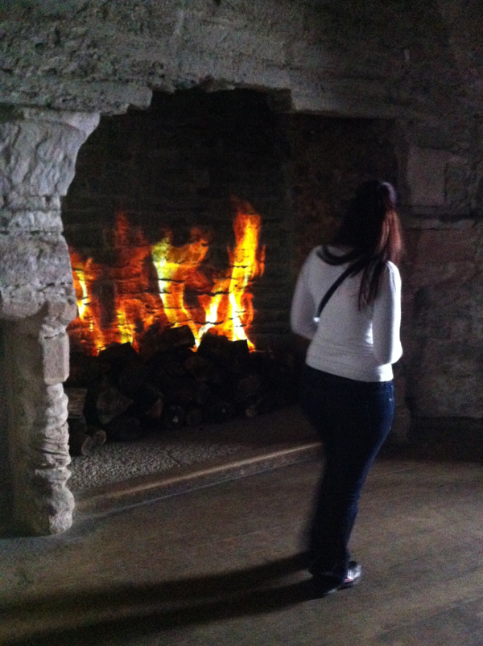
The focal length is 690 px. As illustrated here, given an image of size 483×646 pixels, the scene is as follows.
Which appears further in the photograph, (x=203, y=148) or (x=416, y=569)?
(x=203, y=148)

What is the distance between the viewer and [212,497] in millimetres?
3682

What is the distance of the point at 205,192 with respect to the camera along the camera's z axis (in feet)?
16.6

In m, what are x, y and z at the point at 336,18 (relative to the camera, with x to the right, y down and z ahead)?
(0.51, -1.65, 3.74)

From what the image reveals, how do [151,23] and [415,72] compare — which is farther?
[415,72]

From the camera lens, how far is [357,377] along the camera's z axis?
8.34 feet

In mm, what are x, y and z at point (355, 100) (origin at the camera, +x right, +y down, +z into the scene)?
(639, -1252, 3887)

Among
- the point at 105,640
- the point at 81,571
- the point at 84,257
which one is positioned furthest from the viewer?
the point at 84,257

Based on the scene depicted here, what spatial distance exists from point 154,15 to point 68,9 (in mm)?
401

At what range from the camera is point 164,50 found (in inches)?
125

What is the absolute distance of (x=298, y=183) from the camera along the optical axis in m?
5.02

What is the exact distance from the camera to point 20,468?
3266 mm

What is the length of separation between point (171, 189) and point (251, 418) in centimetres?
172

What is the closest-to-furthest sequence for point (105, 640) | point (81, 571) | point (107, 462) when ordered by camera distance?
point (105, 640) < point (81, 571) < point (107, 462)

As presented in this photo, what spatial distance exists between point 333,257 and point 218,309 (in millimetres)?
2735

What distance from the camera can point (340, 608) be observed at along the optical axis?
2.68m

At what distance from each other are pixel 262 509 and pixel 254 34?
7.87 feet

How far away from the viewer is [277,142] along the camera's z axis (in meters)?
5.10

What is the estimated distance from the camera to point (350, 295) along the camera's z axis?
2541 millimetres

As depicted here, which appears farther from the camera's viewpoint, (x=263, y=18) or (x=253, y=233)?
(x=253, y=233)

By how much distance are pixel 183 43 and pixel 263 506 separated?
91.0 inches

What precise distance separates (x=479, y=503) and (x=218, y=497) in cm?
137

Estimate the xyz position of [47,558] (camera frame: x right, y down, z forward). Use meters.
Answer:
(-0.86, 1.04, 3.05)
